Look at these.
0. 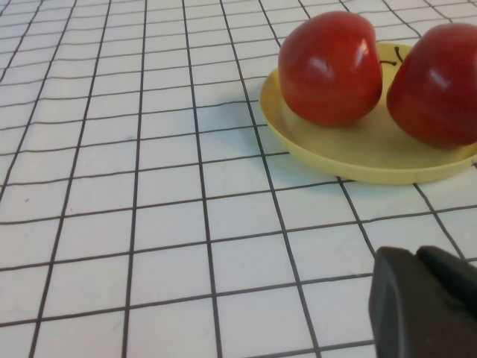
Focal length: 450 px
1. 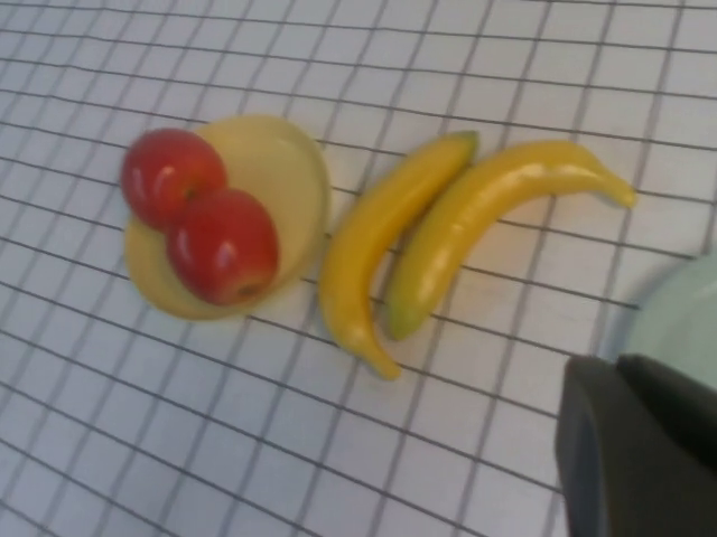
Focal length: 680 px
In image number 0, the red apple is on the right.
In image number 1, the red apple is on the left.
